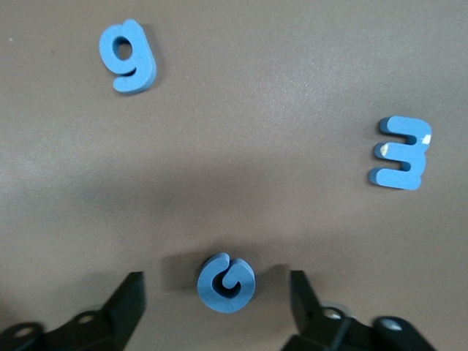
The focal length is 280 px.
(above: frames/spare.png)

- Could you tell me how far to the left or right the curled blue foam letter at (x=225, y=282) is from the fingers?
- The side-to-side move that centers the gripper on the curled blue foam letter at (x=225, y=282) is 0.005 m right.
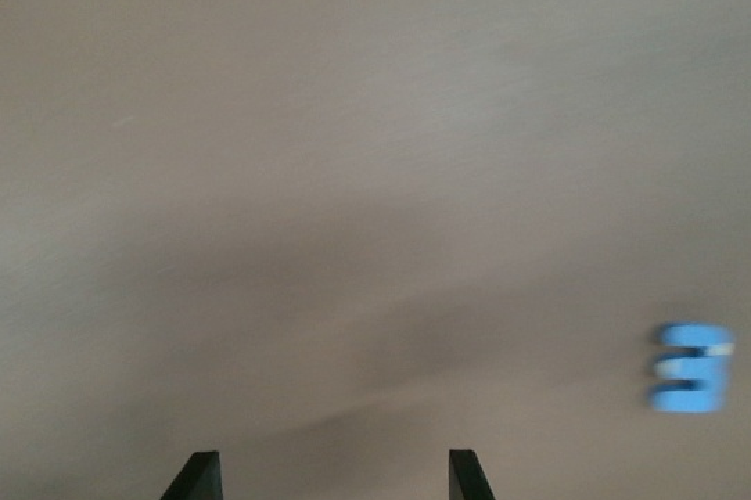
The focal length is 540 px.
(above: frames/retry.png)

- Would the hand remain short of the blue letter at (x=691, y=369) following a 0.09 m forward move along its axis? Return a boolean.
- False
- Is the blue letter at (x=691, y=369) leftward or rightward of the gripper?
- The lateral correction needed for the blue letter at (x=691, y=369) is to the right.
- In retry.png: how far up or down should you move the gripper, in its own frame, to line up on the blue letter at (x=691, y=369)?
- The up/down offset of the blue letter at (x=691, y=369) from the tool axis, in the end effector's frame, is 0.016 m up.
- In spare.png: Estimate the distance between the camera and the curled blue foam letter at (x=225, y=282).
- The range from the camera to the curled blue foam letter at (x=225, y=282) is 0.154 m.
